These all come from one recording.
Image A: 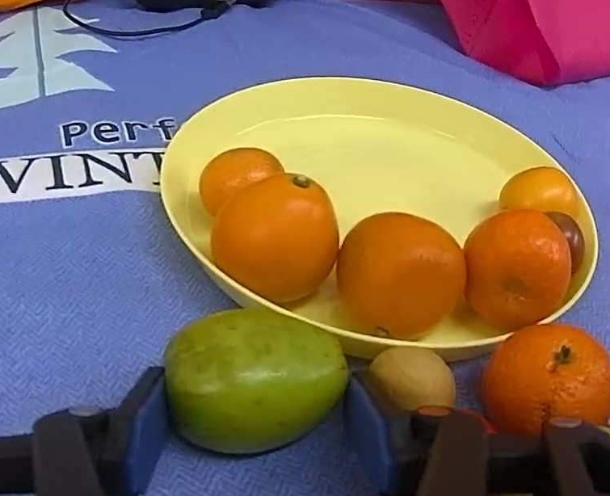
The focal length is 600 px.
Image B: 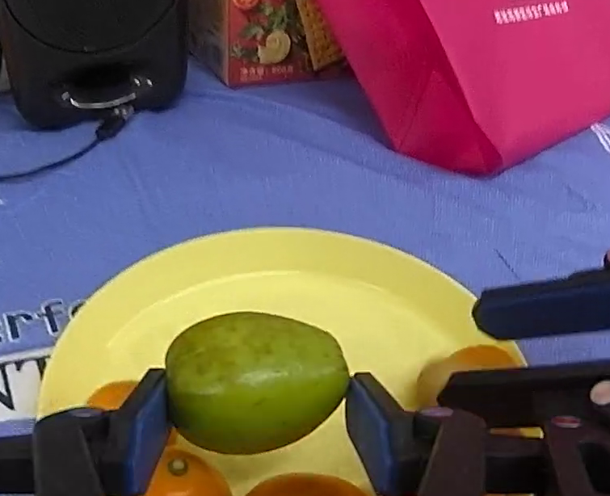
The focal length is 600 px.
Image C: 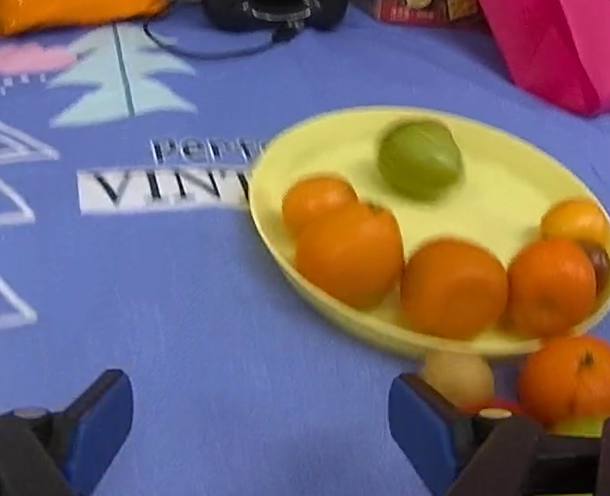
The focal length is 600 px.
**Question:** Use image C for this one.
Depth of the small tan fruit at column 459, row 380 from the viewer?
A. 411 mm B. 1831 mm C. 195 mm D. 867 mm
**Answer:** C.

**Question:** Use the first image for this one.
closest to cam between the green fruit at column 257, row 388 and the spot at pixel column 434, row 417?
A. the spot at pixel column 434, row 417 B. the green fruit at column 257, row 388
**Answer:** A.

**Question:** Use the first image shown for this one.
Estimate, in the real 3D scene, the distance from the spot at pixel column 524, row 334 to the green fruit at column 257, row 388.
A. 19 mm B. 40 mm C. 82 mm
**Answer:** C.

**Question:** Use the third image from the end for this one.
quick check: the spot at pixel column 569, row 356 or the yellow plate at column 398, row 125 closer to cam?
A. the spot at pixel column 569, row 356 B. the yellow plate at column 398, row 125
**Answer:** A.

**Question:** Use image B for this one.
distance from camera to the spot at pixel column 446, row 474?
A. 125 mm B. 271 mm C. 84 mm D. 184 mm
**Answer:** C.

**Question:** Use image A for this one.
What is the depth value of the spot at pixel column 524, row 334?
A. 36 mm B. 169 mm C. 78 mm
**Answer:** B.

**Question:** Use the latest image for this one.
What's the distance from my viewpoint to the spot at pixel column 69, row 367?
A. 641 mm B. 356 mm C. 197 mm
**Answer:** C.

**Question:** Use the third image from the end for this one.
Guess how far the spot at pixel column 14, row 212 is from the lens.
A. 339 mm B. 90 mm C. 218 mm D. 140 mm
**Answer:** C.

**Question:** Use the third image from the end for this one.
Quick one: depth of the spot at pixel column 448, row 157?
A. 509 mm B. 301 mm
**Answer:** B.

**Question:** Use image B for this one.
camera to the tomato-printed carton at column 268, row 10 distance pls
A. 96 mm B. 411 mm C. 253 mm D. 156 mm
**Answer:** B.

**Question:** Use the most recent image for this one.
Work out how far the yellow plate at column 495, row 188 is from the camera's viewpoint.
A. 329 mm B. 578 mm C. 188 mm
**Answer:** A.

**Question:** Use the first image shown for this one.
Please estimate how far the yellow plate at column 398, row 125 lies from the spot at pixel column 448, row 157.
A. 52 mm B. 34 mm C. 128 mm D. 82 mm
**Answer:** B.

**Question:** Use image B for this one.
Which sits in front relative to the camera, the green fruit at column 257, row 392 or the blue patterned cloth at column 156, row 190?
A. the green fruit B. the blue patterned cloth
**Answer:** A.

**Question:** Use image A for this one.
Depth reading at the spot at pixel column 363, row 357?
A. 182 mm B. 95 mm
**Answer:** A.

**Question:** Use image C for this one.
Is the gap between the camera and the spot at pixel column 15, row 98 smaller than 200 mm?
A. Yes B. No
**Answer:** B.

